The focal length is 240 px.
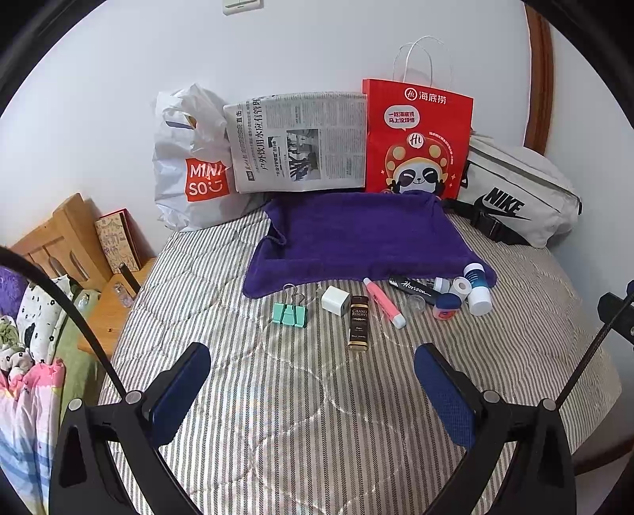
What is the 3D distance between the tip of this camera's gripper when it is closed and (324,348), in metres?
0.157

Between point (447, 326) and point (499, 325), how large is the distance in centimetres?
9.1

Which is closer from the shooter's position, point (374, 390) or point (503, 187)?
point (374, 390)

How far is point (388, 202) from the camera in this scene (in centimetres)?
47.1

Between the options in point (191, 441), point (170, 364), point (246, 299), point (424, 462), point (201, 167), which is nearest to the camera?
point (424, 462)

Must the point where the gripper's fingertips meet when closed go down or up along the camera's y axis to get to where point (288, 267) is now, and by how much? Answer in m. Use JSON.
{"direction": "up", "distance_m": 0.045}

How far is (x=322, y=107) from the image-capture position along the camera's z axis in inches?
14.65

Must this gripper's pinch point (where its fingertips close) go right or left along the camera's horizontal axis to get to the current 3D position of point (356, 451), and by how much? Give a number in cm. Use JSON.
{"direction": "right", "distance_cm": 4.2}

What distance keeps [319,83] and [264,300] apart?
44.7 cm

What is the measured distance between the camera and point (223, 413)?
0.222 metres

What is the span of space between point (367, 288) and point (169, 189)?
415 mm

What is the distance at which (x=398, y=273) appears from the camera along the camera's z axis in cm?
33.8

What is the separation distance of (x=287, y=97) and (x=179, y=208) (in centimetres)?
30.2

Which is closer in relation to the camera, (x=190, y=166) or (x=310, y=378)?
(x=310, y=378)

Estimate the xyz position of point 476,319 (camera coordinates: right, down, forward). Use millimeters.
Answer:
(230, 62, 285)

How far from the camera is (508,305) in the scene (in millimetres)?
292

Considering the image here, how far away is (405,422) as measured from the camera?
20.4 cm

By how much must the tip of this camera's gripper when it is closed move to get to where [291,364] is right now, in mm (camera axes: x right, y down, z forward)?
(-24, 67, 135)

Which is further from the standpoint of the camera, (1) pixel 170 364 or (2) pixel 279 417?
(1) pixel 170 364

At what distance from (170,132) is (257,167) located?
0.555 ft

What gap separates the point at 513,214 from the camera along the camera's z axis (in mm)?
386

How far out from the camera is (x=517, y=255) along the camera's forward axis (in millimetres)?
377

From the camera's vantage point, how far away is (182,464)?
172 mm

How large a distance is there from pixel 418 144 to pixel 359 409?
0.468m

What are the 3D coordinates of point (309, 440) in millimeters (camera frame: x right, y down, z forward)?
(-3, 162, 201)

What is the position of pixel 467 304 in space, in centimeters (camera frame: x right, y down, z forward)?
(22.8, 4.2, 30.6)

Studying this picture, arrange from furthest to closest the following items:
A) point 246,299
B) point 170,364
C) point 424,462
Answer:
1. point 246,299
2. point 170,364
3. point 424,462
